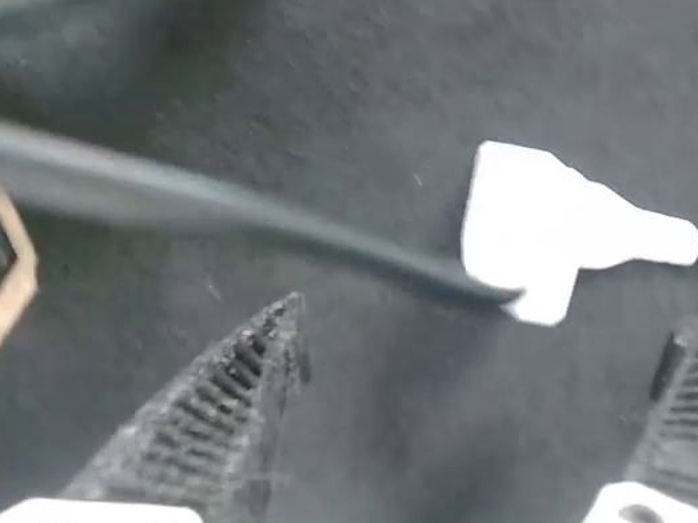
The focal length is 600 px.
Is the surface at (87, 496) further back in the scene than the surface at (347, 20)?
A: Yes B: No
B
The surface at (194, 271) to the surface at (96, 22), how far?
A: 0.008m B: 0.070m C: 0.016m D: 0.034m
B
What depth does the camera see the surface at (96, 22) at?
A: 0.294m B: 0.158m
B
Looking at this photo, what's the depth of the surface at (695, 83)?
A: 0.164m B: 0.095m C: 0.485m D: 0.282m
A
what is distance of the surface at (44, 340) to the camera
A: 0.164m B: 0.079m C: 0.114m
A
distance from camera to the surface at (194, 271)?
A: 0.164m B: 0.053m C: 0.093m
A
